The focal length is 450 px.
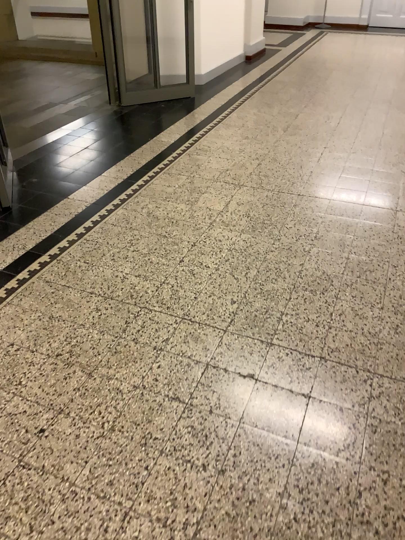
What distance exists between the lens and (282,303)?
6.79 feet

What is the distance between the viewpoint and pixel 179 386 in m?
1.69

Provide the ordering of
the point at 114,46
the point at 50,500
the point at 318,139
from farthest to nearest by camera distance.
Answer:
1. the point at 114,46
2. the point at 318,139
3. the point at 50,500

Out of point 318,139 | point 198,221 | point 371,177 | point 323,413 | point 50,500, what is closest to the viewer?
point 50,500

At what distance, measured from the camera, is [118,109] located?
186 inches

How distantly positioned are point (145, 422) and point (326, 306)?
981mm

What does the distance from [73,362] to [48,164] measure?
212 centimetres

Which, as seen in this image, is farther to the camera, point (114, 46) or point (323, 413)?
point (114, 46)

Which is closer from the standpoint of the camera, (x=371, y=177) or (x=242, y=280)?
(x=242, y=280)

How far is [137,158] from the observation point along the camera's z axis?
11.6ft

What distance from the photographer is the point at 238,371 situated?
174 centimetres

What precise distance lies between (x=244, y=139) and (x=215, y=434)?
115 inches

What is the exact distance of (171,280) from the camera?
87.8 inches

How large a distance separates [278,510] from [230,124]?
357cm

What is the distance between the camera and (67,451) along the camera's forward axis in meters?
1.47

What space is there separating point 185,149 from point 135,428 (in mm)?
2631

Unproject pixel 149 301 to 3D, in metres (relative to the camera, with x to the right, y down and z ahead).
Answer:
(-0.24, 0.17, 2.10)

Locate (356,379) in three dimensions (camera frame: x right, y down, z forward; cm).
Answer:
(59, 44, 170)

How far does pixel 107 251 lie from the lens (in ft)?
8.08

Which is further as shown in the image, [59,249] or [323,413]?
[59,249]

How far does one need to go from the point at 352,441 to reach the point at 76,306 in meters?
1.29

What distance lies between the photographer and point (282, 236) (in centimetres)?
256

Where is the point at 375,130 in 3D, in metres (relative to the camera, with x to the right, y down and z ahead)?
(1.57, -1.20, 4.05)
